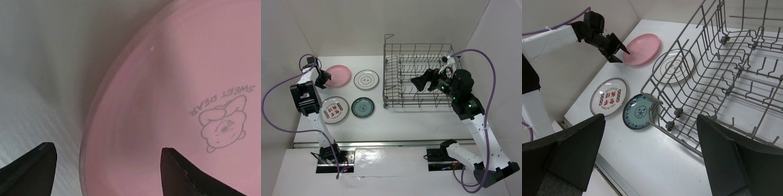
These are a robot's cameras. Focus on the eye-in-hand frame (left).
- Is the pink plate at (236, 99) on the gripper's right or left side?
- Pretty sure it's right.
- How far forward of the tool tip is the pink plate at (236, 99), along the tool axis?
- 5.0 cm along the approach axis.
